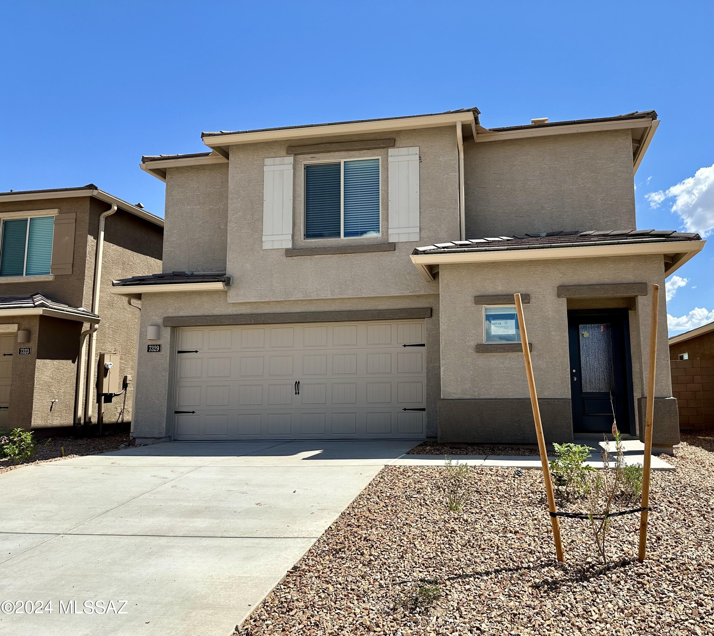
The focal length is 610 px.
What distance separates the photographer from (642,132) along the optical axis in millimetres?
11602

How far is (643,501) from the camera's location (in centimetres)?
419

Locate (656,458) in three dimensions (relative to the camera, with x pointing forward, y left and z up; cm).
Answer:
(819, -403, -189)

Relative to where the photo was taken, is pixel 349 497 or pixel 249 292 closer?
pixel 349 497

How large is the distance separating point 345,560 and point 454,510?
1.40m

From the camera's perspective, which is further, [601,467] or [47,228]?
[47,228]

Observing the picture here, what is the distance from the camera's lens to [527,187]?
1179cm

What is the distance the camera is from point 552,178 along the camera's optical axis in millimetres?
11719

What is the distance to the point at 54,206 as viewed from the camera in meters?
14.2

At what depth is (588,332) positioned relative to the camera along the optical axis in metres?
10.8

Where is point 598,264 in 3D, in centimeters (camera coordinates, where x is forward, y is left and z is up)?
(943, -374, 83)

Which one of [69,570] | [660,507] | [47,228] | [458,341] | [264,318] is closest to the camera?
[69,570]

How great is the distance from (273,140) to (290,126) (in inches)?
18.7

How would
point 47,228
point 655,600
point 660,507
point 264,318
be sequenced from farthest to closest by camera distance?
point 47,228 → point 264,318 → point 660,507 → point 655,600

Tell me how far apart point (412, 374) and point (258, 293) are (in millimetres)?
3307

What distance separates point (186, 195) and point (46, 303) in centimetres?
368

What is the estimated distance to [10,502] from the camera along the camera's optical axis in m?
6.71

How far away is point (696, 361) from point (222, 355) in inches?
382

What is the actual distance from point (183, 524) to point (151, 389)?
6718 millimetres

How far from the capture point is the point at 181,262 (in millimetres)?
12812

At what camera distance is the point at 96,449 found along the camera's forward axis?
11.4m

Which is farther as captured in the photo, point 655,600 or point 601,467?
point 601,467

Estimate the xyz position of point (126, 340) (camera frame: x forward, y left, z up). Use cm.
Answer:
(1546, 584, -58)
